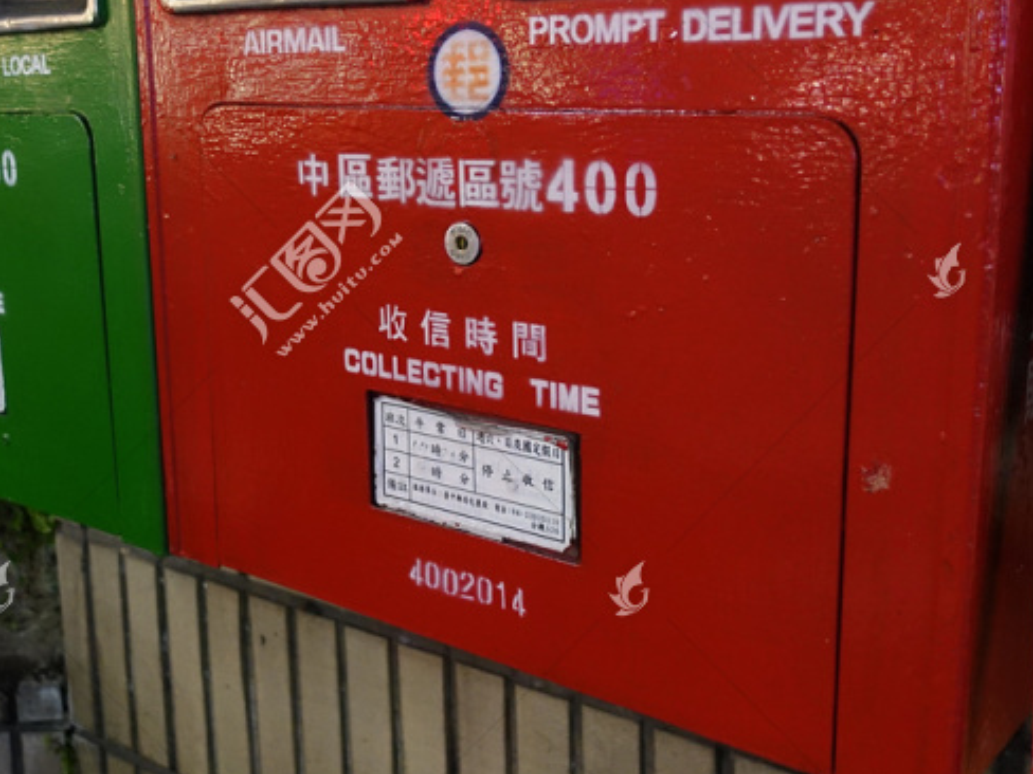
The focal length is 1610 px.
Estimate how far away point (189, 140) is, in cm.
153.0
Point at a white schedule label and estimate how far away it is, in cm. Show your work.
Location: (477, 474)
Endpoints: (375, 440), (578, 508)
Size in pixels = √((578 - 375)² + (508 - 440)²) = 214 px
Physical size ≈ 18.1 cm
Distance = focal length × physical size / size in pixels = 1610 × 18.1 / 214 = 136.2 cm
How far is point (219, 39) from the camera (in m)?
1.485
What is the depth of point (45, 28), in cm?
164.0
